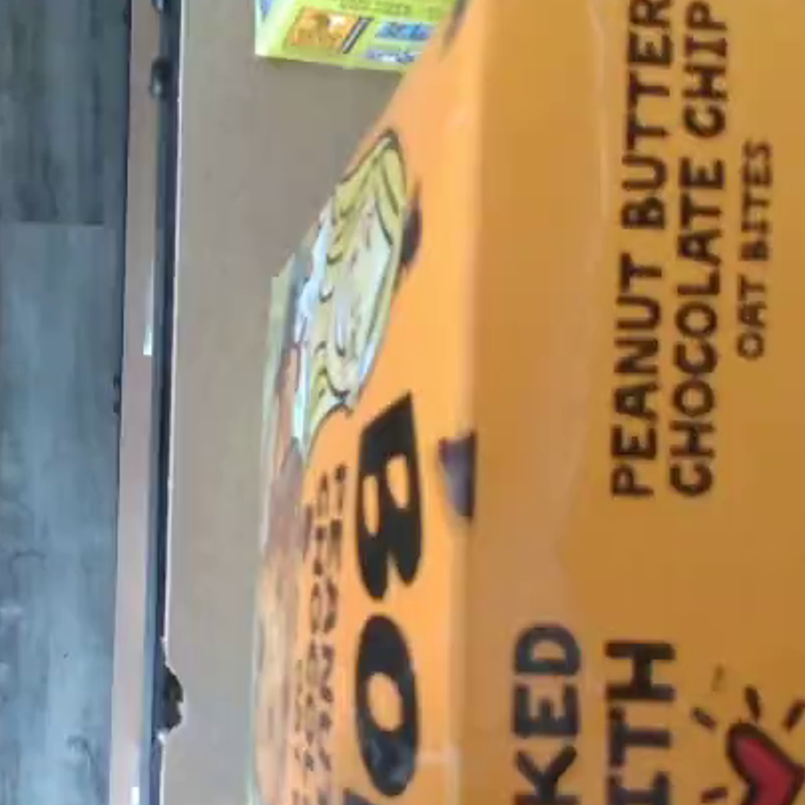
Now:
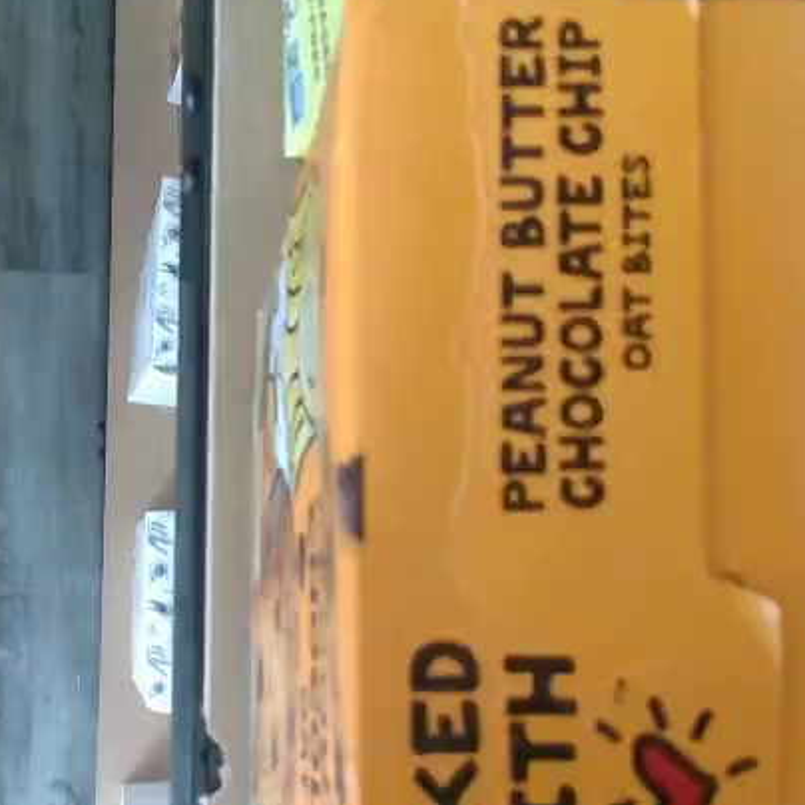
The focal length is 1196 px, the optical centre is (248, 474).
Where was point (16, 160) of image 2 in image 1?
[33, 109]
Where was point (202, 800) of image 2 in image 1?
[160, 735]
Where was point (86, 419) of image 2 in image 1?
[103, 374]
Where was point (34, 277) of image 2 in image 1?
[51, 229]
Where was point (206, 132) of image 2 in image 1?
[175, 35]
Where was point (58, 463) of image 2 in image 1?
[75, 418]
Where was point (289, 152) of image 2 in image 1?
[259, 51]
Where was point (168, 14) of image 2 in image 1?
out of view
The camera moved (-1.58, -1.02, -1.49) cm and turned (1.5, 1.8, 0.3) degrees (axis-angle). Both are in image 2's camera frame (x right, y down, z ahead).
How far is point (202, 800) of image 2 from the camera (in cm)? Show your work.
In image 1: (160, 735)
Lens distortion: small
With the camera's turn undone = (160, 735) rotated by (-1.5, -1.8, -0.3) degrees = (123, 769)
Parallax in x = 123 - 202 = -79 px
Pixels from centre = 123 - 248 = -125 px
Depth = (focal length * move right - pixels from centre * move ahead) / parallax = (1196 * (-1.58) - (-125) * (-1.49)) / (-79) = (-1889.68 - 186.25) / (-79) = -2075.93 / (-79) = 26.3 cm
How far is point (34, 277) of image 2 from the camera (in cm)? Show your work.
In image 1: (51, 229)
Lens distortion: small
With the camera's turn undone = (51, 229) rotated by (-1.5, -1.8, -0.3) degrees = (12, 261)
Parallax in x = 12 - 34 = -22 px
Pixels from centre = 12 - 248 = -236 px
Depth = (focal length * move right - pixels from centre * move ahead) / parallax = (1196 * (-1.58) - (-236) * (-1.49)) / (-22) = (-1889.68 - 351.64) / (-22) = -2241.32 / (-22) = 101.9 cm
